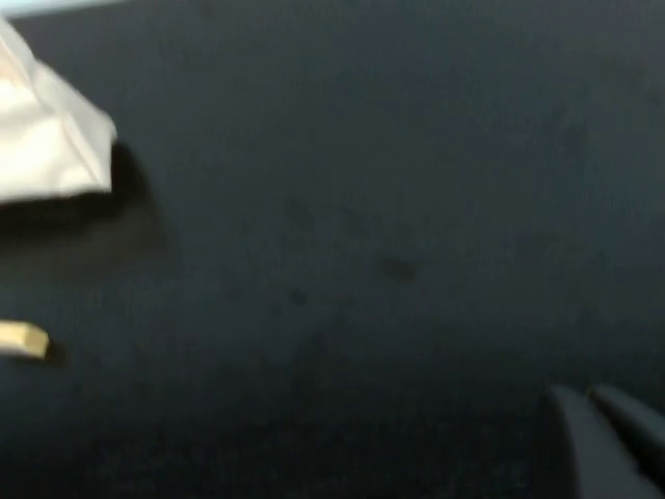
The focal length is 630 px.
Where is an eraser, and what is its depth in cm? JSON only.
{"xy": [23, 340], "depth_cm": 37.8}
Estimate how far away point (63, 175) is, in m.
0.413
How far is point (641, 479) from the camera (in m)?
0.084
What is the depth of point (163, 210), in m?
0.423
